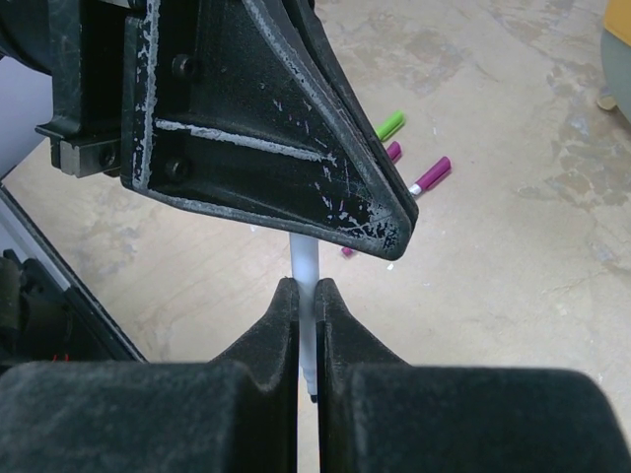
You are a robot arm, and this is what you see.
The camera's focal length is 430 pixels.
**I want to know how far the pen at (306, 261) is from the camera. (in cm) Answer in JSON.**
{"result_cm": 14.8}

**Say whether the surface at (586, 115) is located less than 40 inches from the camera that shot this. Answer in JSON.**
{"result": true}

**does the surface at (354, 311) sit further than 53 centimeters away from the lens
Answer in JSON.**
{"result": false}

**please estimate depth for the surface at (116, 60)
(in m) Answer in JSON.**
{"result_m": 0.115}

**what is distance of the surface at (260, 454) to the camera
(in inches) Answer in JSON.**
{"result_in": 1.9}

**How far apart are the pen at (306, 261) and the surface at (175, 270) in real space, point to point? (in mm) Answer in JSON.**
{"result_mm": 347}

